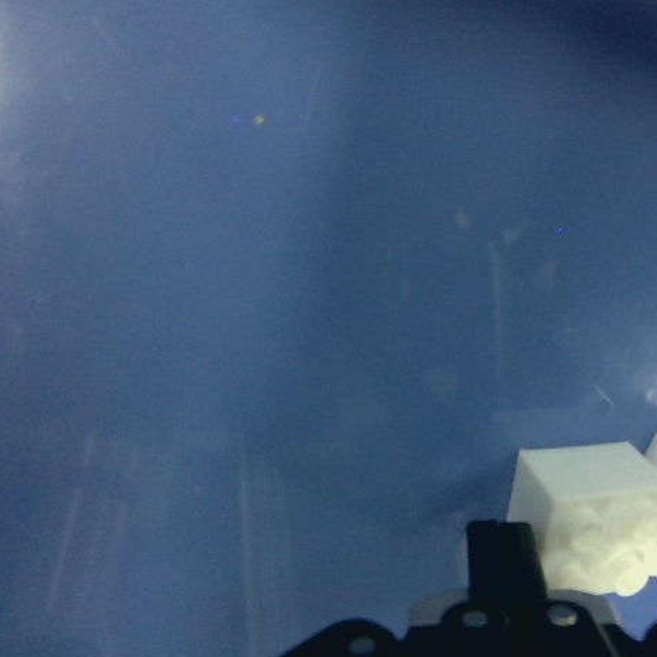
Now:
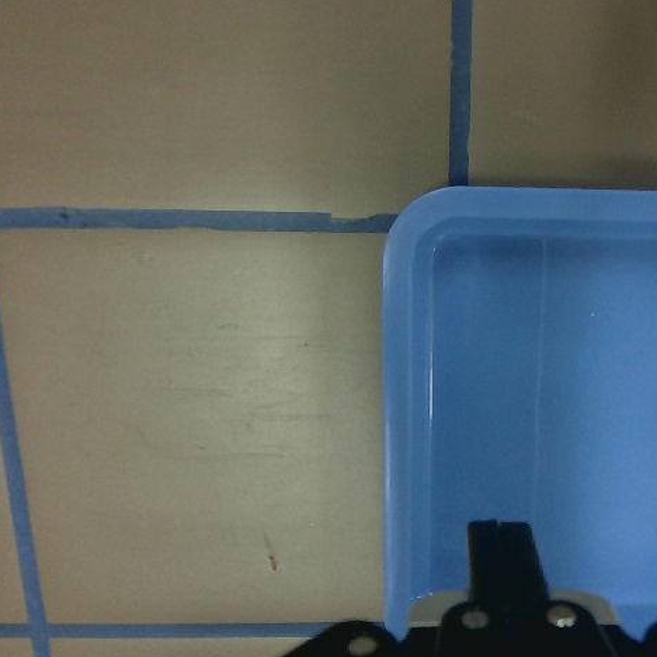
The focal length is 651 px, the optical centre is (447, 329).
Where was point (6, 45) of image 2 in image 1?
out of view
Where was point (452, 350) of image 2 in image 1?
out of view
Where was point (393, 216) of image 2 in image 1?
out of view
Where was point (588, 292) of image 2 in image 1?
[266, 46]
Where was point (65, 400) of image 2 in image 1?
out of view
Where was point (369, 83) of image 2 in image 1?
out of view
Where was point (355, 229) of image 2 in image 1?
out of view
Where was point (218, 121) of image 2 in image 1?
out of view
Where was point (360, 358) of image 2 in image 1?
out of view
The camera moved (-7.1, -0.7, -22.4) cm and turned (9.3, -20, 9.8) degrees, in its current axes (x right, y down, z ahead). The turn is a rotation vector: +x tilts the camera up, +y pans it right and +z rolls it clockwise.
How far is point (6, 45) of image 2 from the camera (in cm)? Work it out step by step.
Same point in image 1: out of view, so can't triangulate
Depth ~ 30.3 cm
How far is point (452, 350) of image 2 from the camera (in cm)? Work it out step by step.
Same point in image 1: out of view, so can't triangulate
Depth ~ 34.6 cm
